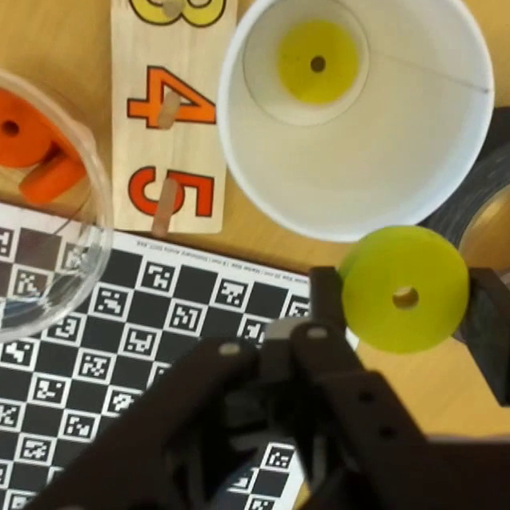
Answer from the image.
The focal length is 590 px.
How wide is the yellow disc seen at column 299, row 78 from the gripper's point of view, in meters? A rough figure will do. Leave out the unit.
0.04
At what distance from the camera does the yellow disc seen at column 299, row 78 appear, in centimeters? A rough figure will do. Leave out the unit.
28
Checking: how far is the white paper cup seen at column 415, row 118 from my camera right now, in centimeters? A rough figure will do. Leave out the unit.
23
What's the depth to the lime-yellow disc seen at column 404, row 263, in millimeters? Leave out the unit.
165
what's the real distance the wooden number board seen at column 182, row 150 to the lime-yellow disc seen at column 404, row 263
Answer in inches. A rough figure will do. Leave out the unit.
6
